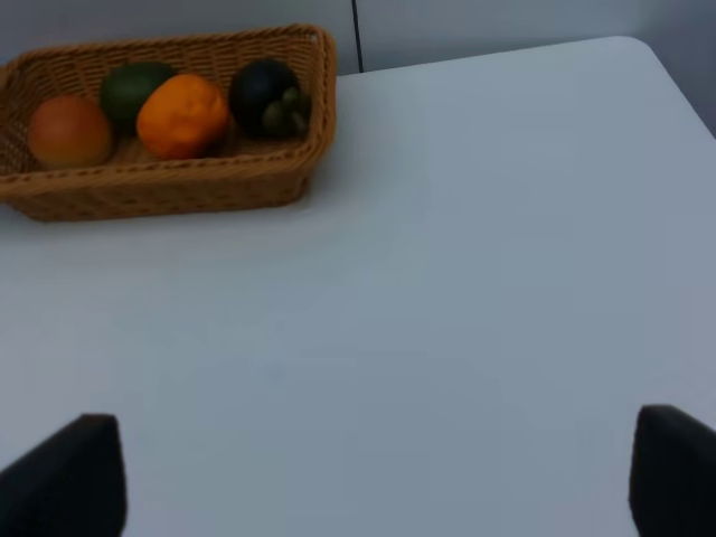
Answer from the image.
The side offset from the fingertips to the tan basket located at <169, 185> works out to 12.9 centimeters to the left.
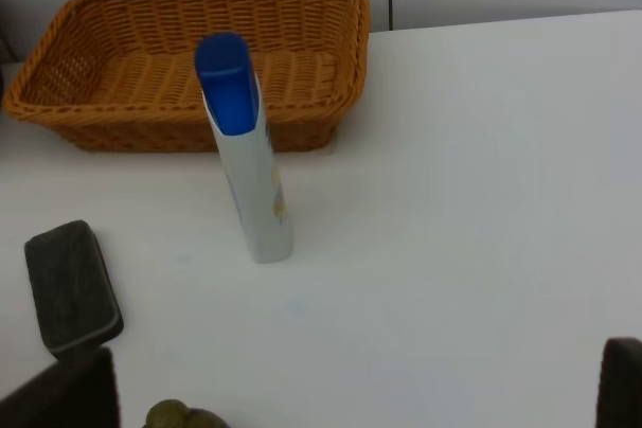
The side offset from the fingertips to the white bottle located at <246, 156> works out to 5.1 centimeters to the left.
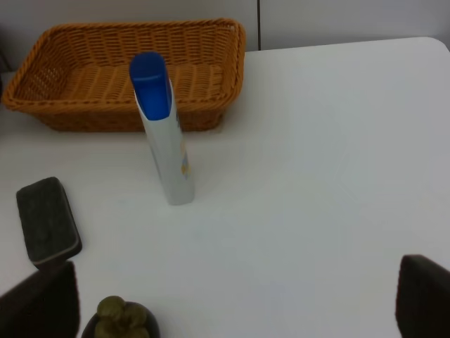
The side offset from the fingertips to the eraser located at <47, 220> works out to 17.7 centimeters to the left.
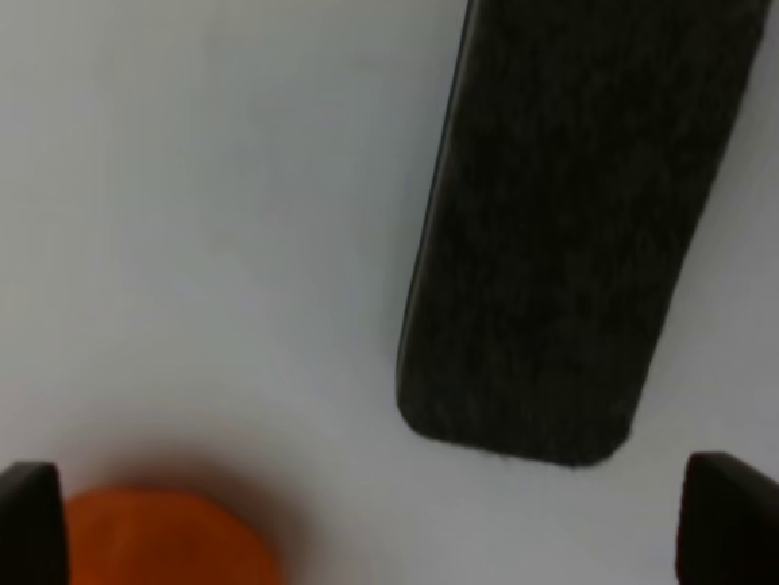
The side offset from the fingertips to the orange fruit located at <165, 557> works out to 4.1 centimeters to the left.
